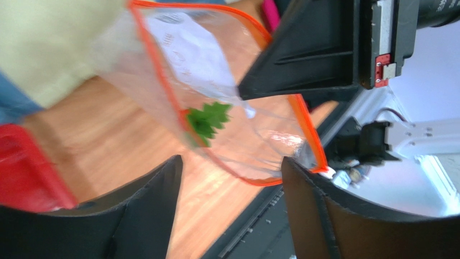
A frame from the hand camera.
| gripper advance to level with the bag @ 216,91 (cm) | 5.8 |
| fingertip-to-bag @ 216,91 lateral offset (cm; positive means right) | -1.3 |
